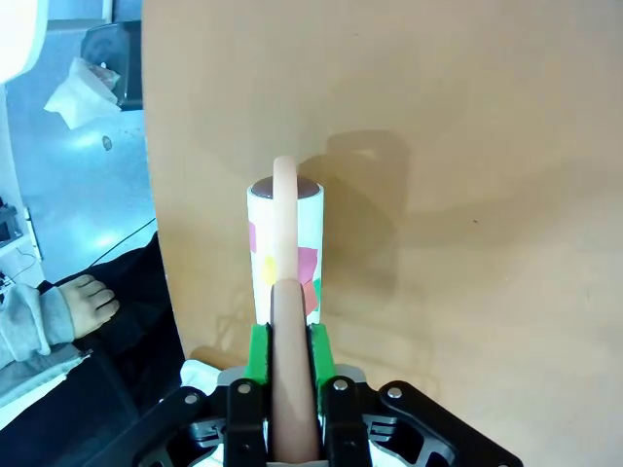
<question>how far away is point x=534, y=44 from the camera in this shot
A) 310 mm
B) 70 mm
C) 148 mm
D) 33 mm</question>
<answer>C)</answer>
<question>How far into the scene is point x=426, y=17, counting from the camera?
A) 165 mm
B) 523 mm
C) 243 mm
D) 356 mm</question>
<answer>A)</answer>
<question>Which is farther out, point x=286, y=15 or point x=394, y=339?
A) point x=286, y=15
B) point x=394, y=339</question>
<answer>B)</answer>
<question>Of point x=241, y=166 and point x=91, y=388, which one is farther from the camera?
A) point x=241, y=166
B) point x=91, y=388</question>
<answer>B)</answer>
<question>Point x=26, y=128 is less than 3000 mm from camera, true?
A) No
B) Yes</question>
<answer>B)</answer>
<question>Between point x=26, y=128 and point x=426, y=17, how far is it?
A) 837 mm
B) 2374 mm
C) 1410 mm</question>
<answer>B)</answer>
